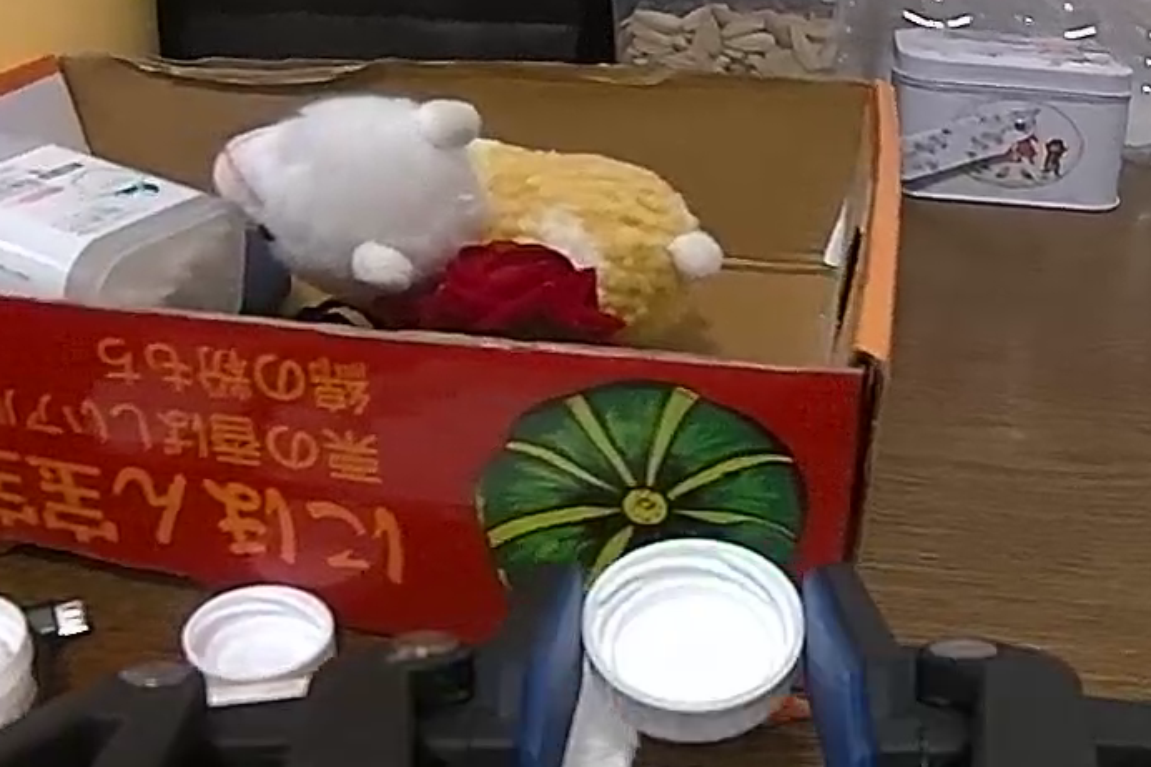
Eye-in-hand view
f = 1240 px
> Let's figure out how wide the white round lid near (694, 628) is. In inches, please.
0.9 inches.
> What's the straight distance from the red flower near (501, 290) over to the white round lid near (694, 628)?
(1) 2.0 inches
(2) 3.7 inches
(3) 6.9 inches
(3)
